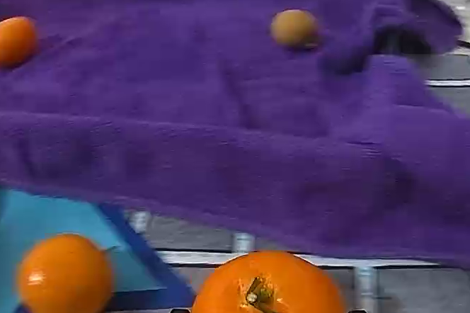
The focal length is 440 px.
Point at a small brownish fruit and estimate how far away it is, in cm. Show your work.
Position in the image: (294, 28)
Edge pixels: (270, 29), (318, 29)
Size in pixels = 318 - 270 = 48 px
True size ≈ 2.7 cm
Depth = focal length × true size / size in pixels = 440 × 2.7 / 48 = 24.8 cm
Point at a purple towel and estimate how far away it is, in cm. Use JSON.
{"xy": [188, 111], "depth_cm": 20.2}
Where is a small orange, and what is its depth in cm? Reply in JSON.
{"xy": [10, 40], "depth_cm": 23.8}
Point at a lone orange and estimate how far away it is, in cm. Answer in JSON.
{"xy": [66, 277], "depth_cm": 12.4}
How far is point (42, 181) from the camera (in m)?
0.17
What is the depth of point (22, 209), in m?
0.17
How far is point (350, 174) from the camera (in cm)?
13.4
